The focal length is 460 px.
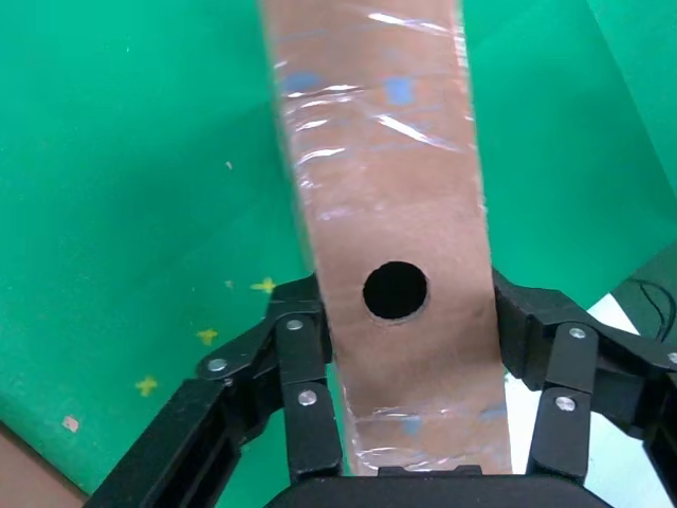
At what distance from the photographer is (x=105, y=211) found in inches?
13.58

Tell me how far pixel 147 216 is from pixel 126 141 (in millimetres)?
55

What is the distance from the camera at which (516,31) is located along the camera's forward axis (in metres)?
0.373

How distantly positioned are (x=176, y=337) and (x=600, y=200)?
39.7 centimetres

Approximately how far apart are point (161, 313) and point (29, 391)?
0.110 meters

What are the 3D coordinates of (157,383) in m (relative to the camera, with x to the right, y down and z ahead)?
(-0.144, 0.104, 0.378)

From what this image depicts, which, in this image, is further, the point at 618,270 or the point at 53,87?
the point at 618,270

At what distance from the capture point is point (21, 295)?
1.128ft

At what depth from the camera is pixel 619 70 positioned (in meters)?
0.397

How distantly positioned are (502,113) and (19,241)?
1.255 feet

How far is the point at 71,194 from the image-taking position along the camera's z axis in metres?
0.338

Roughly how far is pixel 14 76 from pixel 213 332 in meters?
0.220

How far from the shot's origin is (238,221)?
0.365m

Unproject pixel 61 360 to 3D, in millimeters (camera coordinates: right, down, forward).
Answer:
(-207, 80, 359)

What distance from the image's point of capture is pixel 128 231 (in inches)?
13.82

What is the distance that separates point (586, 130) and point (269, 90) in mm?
282

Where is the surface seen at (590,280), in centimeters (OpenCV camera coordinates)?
(24.8, 2.7, 43.3)

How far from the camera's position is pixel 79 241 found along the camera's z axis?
345mm

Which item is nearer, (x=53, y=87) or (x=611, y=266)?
(x=53, y=87)

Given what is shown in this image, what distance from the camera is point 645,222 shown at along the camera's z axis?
0.433 meters
